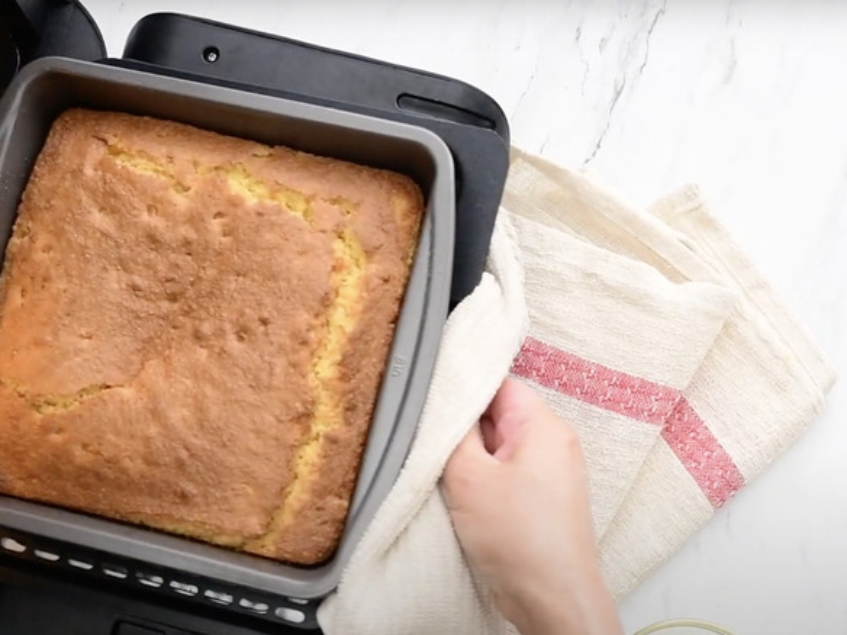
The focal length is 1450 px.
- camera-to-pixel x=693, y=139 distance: 84.0 cm
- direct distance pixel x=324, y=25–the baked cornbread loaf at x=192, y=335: 25.1 cm
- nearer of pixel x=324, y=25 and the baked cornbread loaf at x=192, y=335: The baked cornbread loaf at x=192, y=335
